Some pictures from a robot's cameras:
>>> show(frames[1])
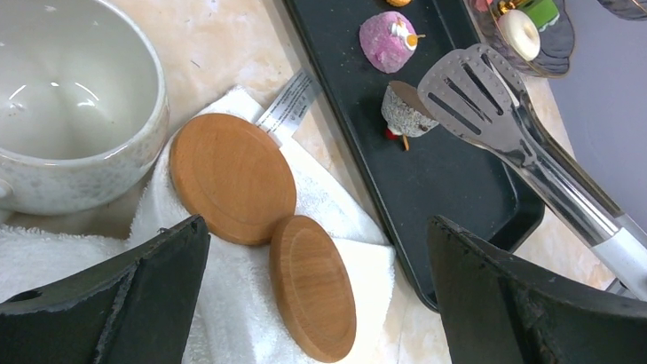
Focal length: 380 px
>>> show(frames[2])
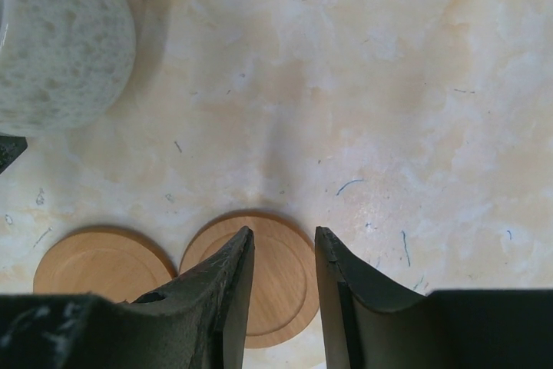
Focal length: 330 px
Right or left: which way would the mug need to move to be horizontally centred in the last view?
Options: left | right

right

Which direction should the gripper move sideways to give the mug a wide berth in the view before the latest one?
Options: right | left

right

